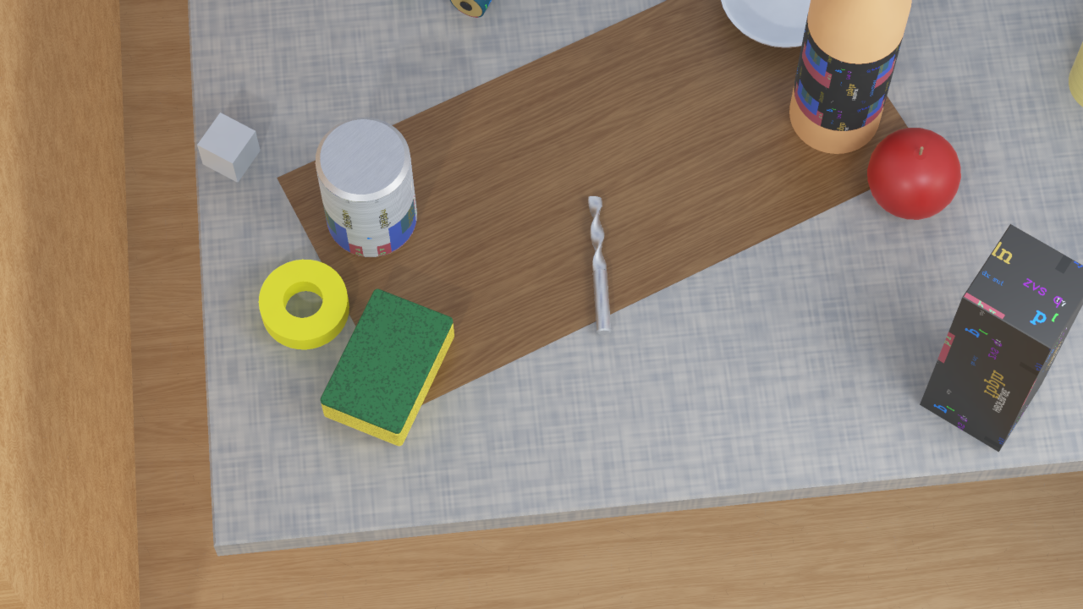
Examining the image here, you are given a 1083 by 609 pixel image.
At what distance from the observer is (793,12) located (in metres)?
1.99

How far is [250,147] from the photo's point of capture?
1.92 meters

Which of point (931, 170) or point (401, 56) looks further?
point (401, 56)

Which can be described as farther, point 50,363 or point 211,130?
point 50,363

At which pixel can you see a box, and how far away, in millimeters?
[1005,337], 1669 millimeters

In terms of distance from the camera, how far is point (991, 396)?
1.76 metres

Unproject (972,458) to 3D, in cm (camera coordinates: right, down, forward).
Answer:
(33.8, 12.1, 183.2)

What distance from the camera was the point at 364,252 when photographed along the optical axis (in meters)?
1.89

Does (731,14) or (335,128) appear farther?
(731,14)

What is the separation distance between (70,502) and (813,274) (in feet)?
2.35

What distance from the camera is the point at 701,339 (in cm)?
187.4

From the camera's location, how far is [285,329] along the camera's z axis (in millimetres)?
1857

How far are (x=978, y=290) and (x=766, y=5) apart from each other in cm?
43.1

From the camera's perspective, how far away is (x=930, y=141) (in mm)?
1869

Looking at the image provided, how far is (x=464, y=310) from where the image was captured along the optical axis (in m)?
1.88

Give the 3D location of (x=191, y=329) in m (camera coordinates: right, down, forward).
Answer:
(-0.393, 0.028, 2.625)

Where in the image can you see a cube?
[228, 147]

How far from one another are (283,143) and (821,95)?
17.63 inches

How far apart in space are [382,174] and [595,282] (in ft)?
0.66
